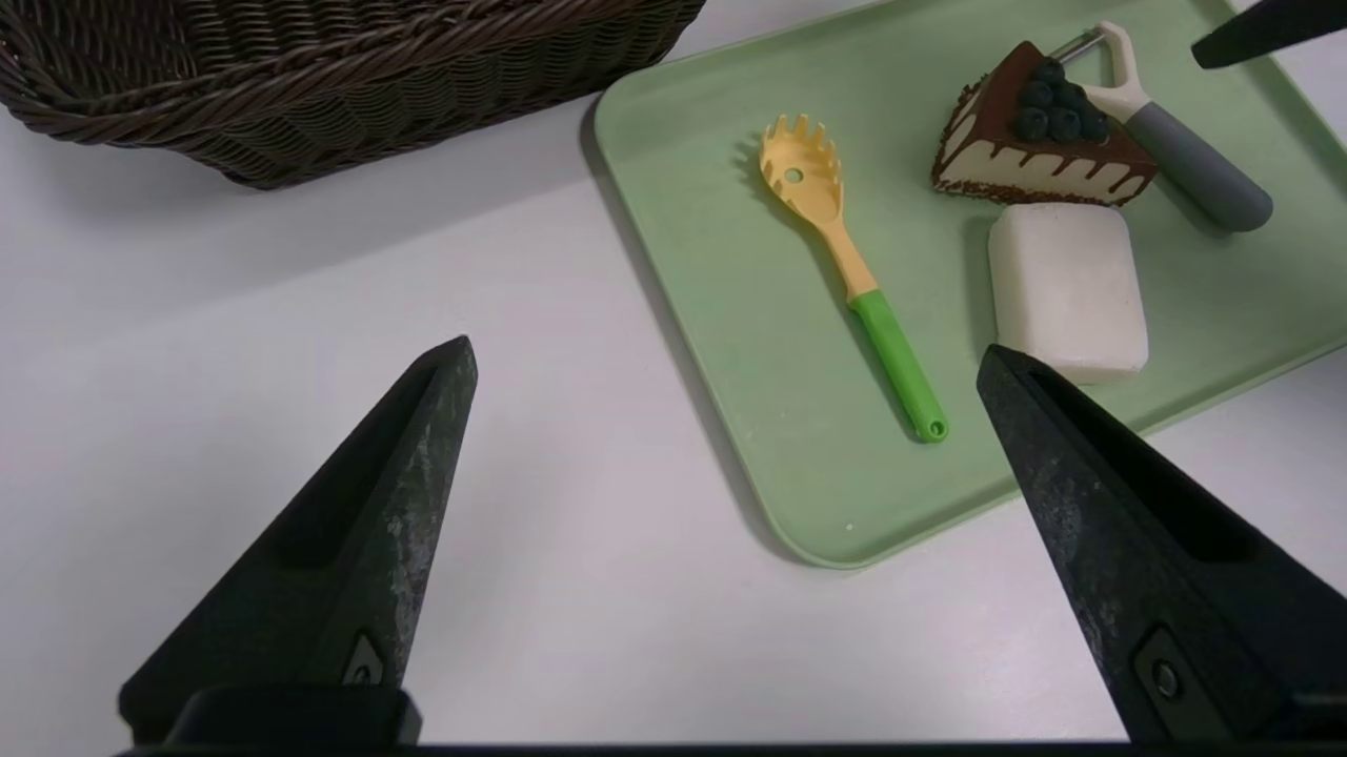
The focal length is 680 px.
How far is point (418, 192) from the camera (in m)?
0.334
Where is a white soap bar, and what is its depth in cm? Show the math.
Location: (1059, 245)
Opposite edges: (994, 301), (1138, 285)
Size in the image = sqrt((1138 - 994)**2 + (301 - 285)**2) = 145 px
True size ~ 6.3 cm
Distance from the camera = focal length * true size / size in the image = 680 * 6.3 / 145 = 29.5 cm
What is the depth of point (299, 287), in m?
0.316
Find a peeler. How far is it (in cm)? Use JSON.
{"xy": [1223, 190], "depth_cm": 34.1}
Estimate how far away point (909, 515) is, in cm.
30.1
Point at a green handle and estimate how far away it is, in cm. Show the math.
Location: (919, 401)
Opposite edges: (864, 294), (940, 441)
Size in the image = sqrt((940 - 864)**2 + (441 - 294)**2) = 165 px
True size ~ 7.6 cm
Distance from the camera = focal length * true size / size in the image = 680 * 7.6 / 165 = 31.3 cm
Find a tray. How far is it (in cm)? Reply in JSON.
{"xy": [863, 490], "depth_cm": 30.3}
